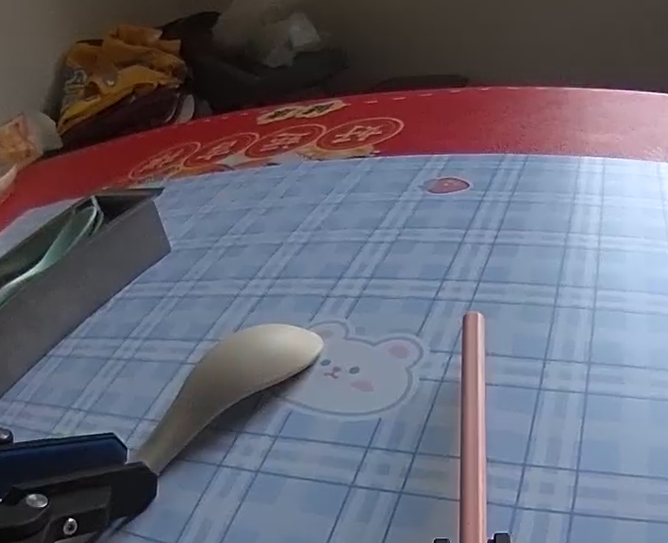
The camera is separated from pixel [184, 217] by 41.1 cm.
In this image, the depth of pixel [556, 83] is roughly 116.1 cm.
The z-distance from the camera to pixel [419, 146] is 42.5 cm.
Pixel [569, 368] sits 19.1 cm from the camera.
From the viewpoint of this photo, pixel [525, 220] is 29.3 cm away.
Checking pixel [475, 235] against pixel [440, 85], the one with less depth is pixel [475, 235].
